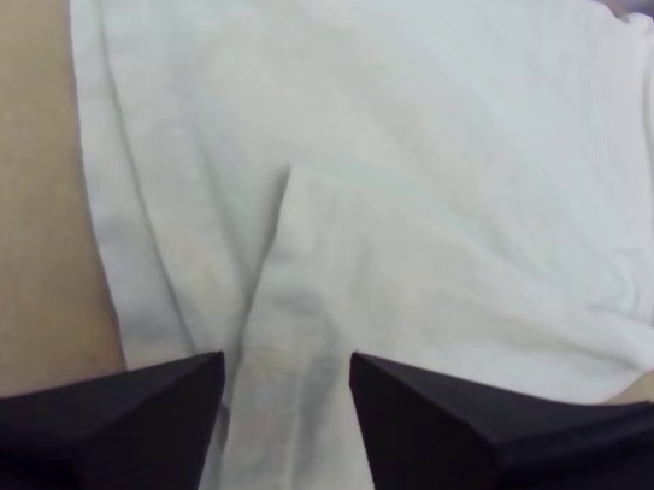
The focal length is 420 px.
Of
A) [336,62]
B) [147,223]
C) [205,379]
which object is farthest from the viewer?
[336,62]

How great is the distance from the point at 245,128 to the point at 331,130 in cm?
3.3

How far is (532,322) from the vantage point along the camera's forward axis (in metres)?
0.188

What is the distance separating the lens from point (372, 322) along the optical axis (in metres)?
0.147

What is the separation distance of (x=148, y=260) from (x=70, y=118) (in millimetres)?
53

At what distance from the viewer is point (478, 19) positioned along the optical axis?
0.700 ft

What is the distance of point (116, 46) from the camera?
117mm

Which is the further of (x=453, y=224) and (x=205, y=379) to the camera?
(x=453, y=224)

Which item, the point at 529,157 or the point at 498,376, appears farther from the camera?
the point at 529,157

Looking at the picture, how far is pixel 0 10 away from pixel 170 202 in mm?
103

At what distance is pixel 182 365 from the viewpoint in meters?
0.084

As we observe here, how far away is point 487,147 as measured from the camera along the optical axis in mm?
191

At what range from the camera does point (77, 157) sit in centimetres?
10.8

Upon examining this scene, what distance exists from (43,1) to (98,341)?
12.3 centimetres

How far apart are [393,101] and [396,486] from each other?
5.67 inches

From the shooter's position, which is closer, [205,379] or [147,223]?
[205,379]

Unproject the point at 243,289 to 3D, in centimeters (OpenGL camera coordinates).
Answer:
(-2.6, -1.4, -12.7)

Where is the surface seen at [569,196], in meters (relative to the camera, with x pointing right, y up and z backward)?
(0.150, 0.030, -0.225)

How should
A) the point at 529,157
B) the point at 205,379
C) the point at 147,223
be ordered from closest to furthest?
the point at 205,379 → the point at 147,223 → the point at 529,157

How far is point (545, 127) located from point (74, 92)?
9.65 inches

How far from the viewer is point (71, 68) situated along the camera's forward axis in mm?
109

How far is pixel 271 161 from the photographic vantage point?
138mm

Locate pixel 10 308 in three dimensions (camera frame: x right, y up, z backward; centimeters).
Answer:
(-9.1, -1.8, -9.3)
